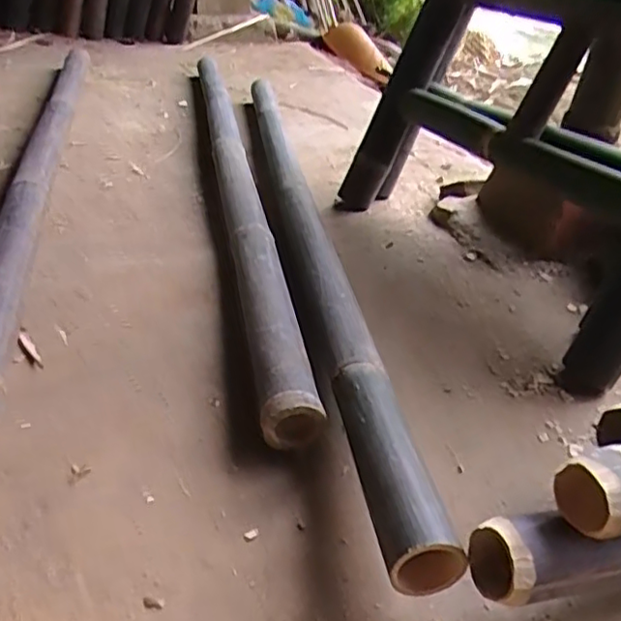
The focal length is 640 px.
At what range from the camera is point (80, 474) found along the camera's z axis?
0.664 metres

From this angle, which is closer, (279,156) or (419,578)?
(419,578)

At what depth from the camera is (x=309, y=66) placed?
1539mm

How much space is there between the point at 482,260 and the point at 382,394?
459 mm

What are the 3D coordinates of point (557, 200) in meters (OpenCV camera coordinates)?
(0.380, -0.169, 0.982)

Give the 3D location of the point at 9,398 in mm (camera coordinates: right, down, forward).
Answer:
(-333, 97, 706)

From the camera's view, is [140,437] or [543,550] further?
[140,437]

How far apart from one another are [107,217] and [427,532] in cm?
84.4

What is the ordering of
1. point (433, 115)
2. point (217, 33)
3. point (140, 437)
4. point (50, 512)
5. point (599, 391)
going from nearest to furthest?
point (50, 512), point (140, 437), point (599, 391), point (433, 115), point (217, 33)

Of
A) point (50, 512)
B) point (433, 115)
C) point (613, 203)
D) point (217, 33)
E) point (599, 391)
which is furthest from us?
point (217, 33)

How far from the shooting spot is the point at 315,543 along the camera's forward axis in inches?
24.57

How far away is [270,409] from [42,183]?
62.9cm

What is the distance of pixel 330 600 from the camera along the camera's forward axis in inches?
22.64

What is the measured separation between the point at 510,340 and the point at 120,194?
29.23 inches

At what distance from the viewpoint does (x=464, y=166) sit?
1.390m

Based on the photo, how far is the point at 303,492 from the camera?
665mm

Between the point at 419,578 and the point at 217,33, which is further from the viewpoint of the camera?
the point at 217,33

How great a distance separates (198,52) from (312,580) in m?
1.408

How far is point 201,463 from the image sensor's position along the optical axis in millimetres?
688

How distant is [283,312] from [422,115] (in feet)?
1.649

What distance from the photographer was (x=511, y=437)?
2.474ft

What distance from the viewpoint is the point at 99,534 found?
0.614m

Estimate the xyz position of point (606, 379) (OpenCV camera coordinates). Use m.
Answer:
(0.374, 0.087, 0.807)
